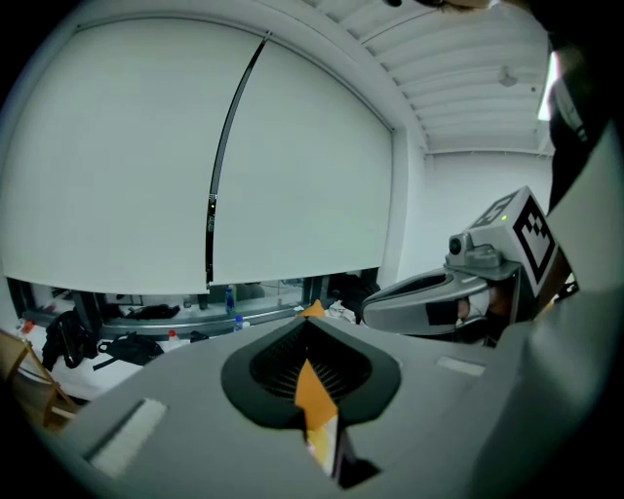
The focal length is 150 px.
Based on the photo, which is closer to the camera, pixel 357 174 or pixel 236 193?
pixel 236 193

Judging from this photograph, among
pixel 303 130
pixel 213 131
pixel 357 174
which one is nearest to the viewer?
pixel 213 131

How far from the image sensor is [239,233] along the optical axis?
70.1cm

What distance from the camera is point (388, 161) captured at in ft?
4.943

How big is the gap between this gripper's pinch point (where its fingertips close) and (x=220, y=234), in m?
0.714

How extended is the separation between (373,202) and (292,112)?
3.489 ft

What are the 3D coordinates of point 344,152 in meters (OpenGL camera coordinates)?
(0.261, 0.780, -1.054)

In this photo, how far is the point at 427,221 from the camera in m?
1.785

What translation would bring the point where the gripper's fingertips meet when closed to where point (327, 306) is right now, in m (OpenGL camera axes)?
(0.134, -0.501, -1.240)

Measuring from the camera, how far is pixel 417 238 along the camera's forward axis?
1.744m

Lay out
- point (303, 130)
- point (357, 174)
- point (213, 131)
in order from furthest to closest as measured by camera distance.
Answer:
point (357, 174)
point (303, 130)
point (213, 131)

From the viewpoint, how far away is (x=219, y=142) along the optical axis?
21.92 inches

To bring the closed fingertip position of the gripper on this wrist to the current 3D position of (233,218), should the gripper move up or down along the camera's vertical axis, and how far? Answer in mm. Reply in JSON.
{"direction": "up", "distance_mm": 203}

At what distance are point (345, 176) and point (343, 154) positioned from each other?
0.187 metres

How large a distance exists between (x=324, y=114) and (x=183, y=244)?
4.074 feet

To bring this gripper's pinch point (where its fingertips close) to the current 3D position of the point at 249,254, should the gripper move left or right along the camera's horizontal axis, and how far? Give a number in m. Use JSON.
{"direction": "left", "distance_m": 0.345}

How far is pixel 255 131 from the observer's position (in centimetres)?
64.6

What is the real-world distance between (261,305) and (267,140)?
4.123 ft

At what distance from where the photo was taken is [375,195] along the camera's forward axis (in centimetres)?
138.9

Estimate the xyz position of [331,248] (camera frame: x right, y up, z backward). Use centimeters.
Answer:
(14.1, 0.5, -110.4)

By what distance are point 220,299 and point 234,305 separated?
0.614 ft

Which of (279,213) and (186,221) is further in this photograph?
(279,213)

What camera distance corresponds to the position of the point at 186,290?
571 millimetres

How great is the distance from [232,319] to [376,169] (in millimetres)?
1871

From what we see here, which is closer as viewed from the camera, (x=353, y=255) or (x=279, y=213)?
(x=279, y=213)

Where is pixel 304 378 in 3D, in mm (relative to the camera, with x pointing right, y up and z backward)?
(-29, -502, -459)

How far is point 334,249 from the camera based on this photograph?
3.713 ft
